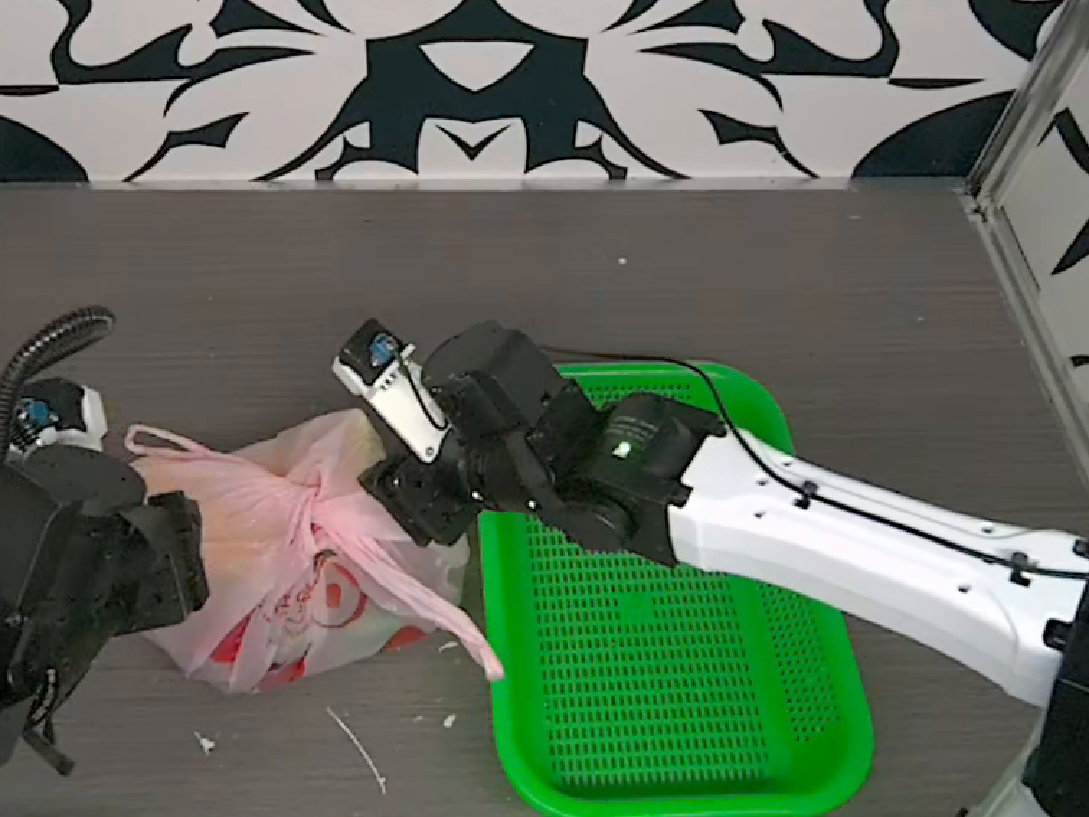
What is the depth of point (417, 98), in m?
1.175
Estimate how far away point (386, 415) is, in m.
0.707
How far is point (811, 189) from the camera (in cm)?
128.6
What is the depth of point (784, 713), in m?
0.855
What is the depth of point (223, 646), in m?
0.810
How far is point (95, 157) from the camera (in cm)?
126.6
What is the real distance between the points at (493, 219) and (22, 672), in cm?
83.6
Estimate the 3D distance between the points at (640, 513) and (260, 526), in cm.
34.2
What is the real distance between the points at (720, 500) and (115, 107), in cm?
88.8
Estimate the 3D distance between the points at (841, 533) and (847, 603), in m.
0.037
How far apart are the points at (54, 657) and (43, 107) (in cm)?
84.0
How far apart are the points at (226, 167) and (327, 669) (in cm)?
62.5
